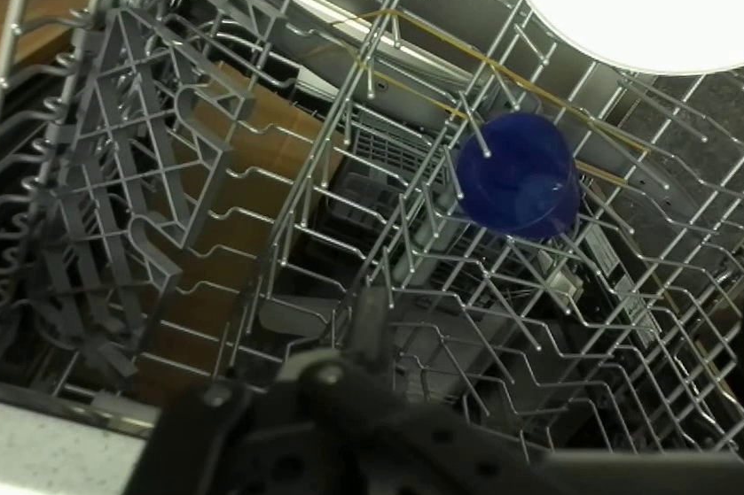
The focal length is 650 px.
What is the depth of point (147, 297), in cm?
35.3
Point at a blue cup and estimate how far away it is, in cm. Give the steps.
Position in the image: (520, 186)
Endpoints: (509, 114), (524, 237)
Size in pixels = sqrt((524 - 509)^2 + (237 - 114)^2) = 124 px
Real size ≈ 8.0 cm
Distance from the camera = focal length * real size / size in pixels = 650 * 8.0 / 124 = 41.9 cm
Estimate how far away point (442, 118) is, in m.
0.464
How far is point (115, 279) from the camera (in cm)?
34.5
